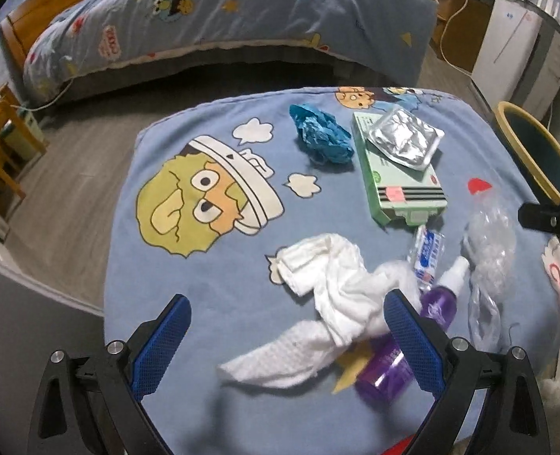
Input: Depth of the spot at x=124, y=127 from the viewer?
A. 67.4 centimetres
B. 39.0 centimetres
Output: A.
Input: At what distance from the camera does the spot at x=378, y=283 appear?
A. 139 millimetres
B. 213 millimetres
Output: A.
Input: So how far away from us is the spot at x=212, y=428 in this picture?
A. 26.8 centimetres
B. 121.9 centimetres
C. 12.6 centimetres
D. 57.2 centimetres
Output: C.
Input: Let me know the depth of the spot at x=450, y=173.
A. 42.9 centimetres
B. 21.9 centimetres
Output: B.
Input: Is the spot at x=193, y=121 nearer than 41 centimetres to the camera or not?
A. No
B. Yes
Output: B.
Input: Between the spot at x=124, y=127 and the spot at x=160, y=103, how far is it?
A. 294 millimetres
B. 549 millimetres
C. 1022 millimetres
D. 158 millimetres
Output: D.
